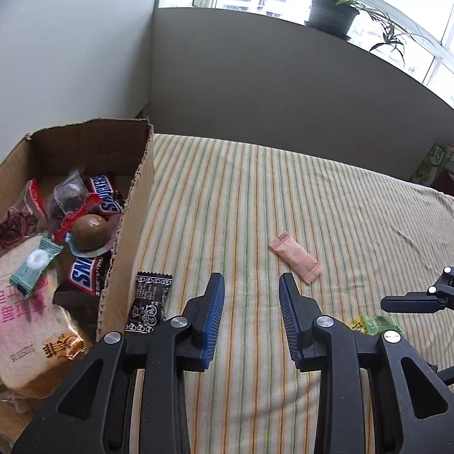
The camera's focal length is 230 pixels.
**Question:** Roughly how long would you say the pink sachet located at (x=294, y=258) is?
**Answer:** approx. 5.0 cm

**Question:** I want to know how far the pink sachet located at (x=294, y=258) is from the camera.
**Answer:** approx. 18.7 cm

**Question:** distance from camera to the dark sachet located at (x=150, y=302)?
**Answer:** approx. 13.4 cm

